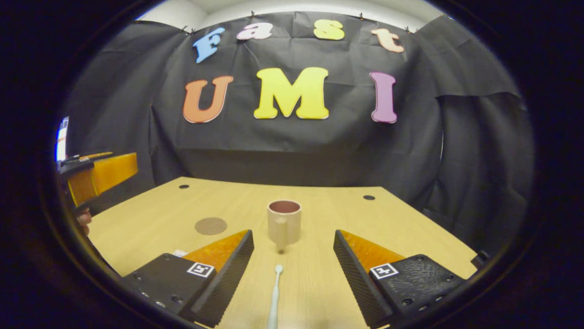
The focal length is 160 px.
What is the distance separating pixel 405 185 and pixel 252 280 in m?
0.865

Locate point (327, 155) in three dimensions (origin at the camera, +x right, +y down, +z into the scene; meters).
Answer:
(0.164, -0.047, 0.731)

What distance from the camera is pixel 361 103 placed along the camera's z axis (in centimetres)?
67.1

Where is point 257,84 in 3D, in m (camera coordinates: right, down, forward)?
(-0.177, -0.460, 0.710)

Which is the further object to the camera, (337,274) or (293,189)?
(293,189)

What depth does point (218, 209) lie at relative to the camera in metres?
0.480

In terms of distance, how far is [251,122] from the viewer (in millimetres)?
727

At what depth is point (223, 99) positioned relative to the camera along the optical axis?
71.9 centimetres

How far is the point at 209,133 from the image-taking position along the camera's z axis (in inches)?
28.81

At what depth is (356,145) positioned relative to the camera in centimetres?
71.3

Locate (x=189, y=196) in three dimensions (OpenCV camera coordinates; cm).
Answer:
(-41.6, 14.7, 54.1)

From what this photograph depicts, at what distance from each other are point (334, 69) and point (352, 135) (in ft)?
1.361

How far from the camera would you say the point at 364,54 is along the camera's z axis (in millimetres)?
635

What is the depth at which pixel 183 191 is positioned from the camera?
1.915 feet

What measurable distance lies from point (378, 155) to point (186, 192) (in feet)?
3.006

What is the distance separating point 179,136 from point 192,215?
1.911 feet

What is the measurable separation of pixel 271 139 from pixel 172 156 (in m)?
0.633

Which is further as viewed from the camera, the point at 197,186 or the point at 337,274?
the point at 197,186

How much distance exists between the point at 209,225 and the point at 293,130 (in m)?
0.560

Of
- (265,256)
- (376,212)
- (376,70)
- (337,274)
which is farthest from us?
(376,70)

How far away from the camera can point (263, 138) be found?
73.2 cm

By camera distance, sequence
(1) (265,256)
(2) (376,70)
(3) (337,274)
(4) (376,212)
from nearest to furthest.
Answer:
1. (3) (337,274)
2. (1) (265,256)
3. (4) (376,212)
4. (2) (376,70)
